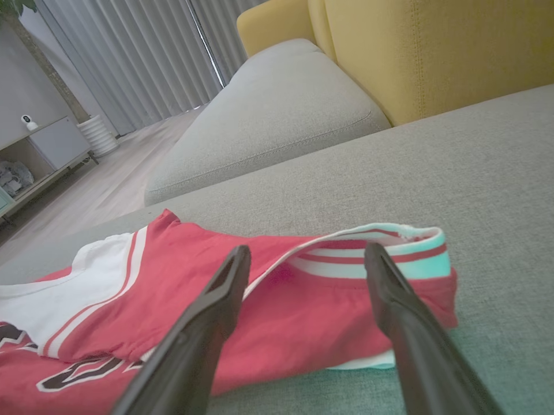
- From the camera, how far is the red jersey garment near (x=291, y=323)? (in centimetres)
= 13.9
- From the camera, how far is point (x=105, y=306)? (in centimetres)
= 19.6
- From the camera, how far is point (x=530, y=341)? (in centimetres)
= 11.1
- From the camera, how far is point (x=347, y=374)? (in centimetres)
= 13.0
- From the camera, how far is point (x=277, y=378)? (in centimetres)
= 12.9
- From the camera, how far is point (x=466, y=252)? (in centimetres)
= 15.8
